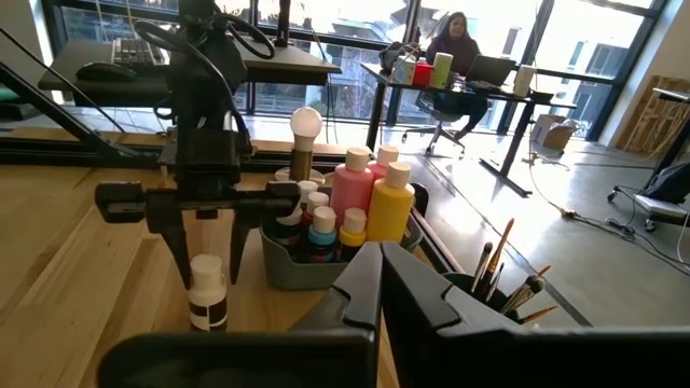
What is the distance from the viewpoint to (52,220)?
48.0cm

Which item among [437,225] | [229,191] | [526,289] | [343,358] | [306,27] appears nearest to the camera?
[343,358]

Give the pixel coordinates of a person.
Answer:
(453, 49)

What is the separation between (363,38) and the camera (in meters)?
3.411

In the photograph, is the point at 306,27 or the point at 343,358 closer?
the point at 343,358

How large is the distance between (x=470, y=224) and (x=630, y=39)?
3.799m

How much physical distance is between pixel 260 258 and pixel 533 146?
176.03 inches

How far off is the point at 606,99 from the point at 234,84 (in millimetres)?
5664

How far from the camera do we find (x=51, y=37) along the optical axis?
284.2 centimetres

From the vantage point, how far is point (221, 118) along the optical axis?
0.339m

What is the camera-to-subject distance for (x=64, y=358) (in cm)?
31.6

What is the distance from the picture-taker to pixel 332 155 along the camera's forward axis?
79.9cm

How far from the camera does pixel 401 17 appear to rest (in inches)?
133.79

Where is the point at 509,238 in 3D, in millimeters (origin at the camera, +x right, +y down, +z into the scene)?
(1042, 298, 2316)

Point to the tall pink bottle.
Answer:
[353, 194]

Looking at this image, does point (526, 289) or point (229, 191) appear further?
point (229, 191)

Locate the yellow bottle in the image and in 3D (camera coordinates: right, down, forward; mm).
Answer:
(390, 205), at (45, 13, 412)

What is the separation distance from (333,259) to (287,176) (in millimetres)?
285

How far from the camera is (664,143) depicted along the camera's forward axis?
4.682 m

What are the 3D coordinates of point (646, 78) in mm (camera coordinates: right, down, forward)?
(3682, -1451, 4338)
